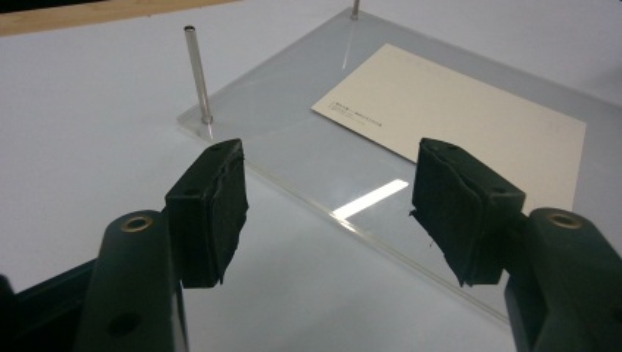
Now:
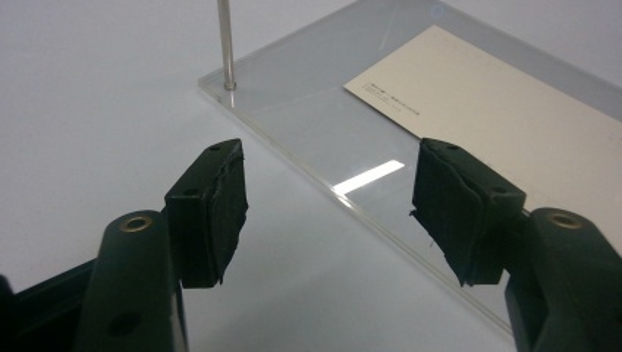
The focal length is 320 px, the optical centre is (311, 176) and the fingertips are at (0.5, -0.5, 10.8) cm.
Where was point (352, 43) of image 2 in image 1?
[316, 66]
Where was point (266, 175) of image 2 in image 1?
[255, 200]
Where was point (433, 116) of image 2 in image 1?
[395, 126]
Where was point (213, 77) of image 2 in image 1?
[190, 113]
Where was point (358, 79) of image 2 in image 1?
[324, 100]
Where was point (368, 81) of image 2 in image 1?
[333, 100]
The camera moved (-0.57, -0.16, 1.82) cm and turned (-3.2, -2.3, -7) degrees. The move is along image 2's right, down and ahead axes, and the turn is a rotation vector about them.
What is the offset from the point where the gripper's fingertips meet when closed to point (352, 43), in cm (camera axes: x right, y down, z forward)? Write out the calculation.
In image 1: (316, 66)
Lens distortion: small
Corrected for the turn = (316, 66) rotated by (3.2, 2.3, 7) degrees = (344, 48)
Parallax in x = 344 - 352 = -8 px, too small to triangulate
Estimated depth ≈ 26.0 cm
Right of the camera = (x - centre x) · depth / focal length = (352 - 311) · 26.0 / 320 = 3.3 cm
Down from the camera = (y - centre y) · depth / focal length = (43 - 176) · 26.0 / 320 = -10.8 cm
From the fingertips = (right, down, depth) - fingertips = (3.3, -10.8, 26.0) - (0.5, -0.5, 10.8) = (2.8, -10.3, 15.2) cm
Between the fingers? no
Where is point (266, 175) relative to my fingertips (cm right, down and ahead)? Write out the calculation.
In image 1: (255, 200)
Lens distortion: small
Corrected for the turn = (255, 200) rotated by (3.2, 2.3, 7) degrees = (267, 176)
Parallax in x = 267 - 266 = 1 px, too small to triangulate
Estimated depth ≈ 17.4 cm
Right of the camera = (x - centre x) · depth / focal length = (266 - 311) · 17.4 / 320 = -2.4 cm
Down from the camera = (y - centre y) · depth / focal length = (175 - 176) · 17.4 / 320 = -0.1 cm
From the fingertips = (right, down, depth) - fingertips = (-2.4, -0.1, 17.4) - (0.5, -0.5, 10.8) = (-2.9, 0.4, 6.6) cm
Between the fingers? no
